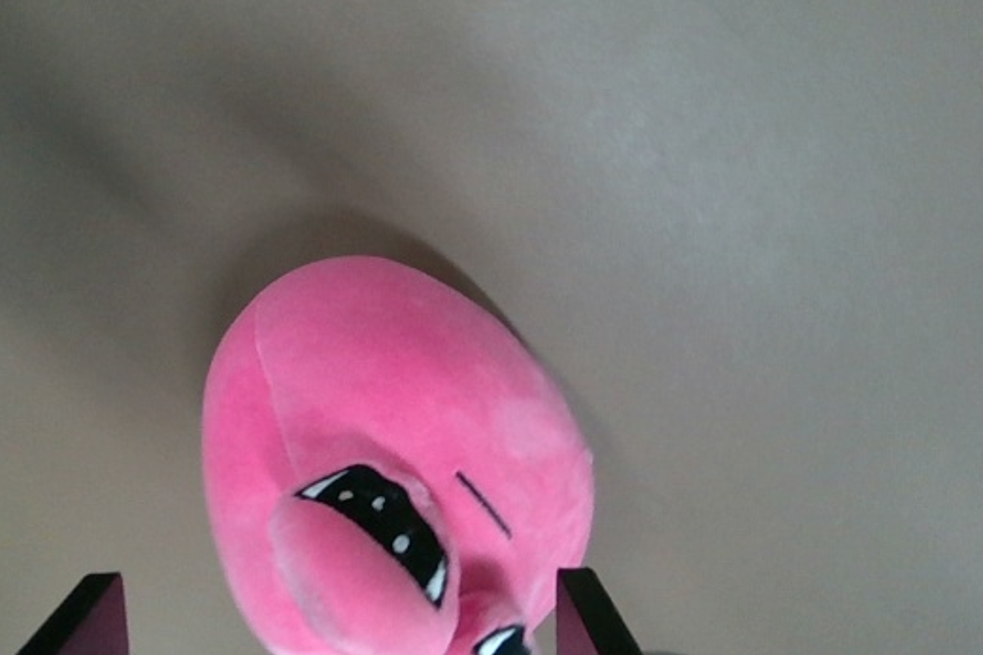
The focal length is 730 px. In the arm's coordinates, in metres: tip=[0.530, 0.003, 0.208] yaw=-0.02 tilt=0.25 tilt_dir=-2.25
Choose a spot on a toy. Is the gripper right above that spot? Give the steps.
Toy: pixel (399, 484)
Going straight down, the gripper lands at: (395, 413)
Error right in the picture ≈ 0.004 m
Error up in the picture ≈ -0.015 m
Picture right, in the arm's axes = (cos(yaw), sin(yaw)) = (cos(-0.02), sin(-0.02)) = (1.000, -0.020)
Picture up, in the arm's axes = (-sin(yaw), cos(yaw)) = (0.020, 1.000)
Move = error right × picture right + error up × picture up = 0.004 × (1.000, -0.020) + (-0.015) × (0.020, 1.000) = (0.004, -0.015) m
Target = tip + move = (0.530, 0.003) + (0.004, -0.015) = (0.534, -0.012) m
Distance to move = √(0.004² + (-0.015)²) = 0.016 m
Lined up (within 0.02 m)? 0.016 < 0.02, so yes
